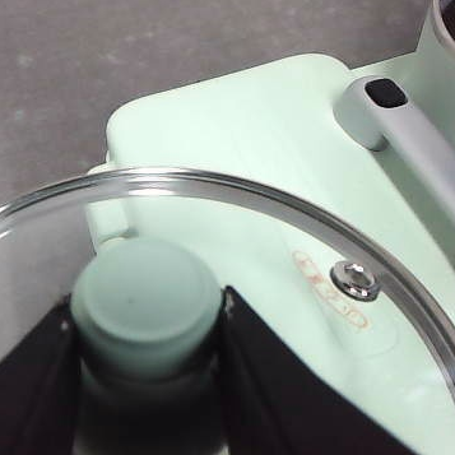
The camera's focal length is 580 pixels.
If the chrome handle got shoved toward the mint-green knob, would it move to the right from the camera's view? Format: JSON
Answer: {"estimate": "no"}
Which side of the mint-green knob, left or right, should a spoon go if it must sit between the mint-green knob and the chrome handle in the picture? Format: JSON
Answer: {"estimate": "right"}
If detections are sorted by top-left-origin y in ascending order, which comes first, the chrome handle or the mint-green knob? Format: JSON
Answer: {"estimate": "the chrome handle"}
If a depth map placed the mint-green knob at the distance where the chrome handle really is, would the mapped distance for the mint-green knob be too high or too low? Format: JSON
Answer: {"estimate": "too high"}
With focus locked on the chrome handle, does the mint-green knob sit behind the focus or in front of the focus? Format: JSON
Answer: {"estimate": "in front of the focus"}
